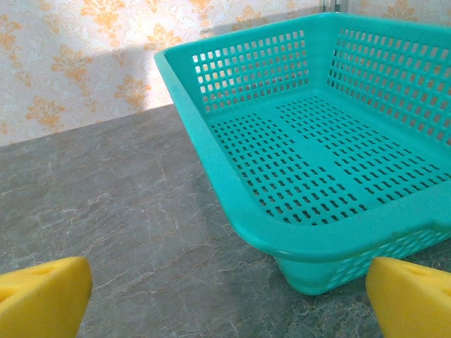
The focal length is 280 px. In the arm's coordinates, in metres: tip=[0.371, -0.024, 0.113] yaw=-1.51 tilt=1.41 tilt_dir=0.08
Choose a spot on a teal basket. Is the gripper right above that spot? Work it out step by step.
Teal basket: at (232, 212)
Spot straight below the gripper: below the picture
Offset right in the picture ≈ 0.002 m
Offset up in the picture ≈ 0.024 m
Picture right, in the arm's axes = (cos(yaw), sin(yaw)) = (cos(-1.51), sin(-1.51)) = (0.061, -0.998)
Picture up, in the arm's axes = (-sin(yaw), cos(yaw)) = (0.998, 0.061)
Move = offset right × picture right + offset up × picture up = 0.002 × (0.061, -0.998) + 0.024 × (0.998, 0.061) = (0.024, -0.001) m
New position = tip + move = (0.371, -0.024) + (0.024, -0.001) = (0.395, -0.025) m
Distance to move = √(0.024² + (-0.001)²) = 0.024 m
Lined up (within 0.02 m)? 0.024 ≥ 0.02, so no
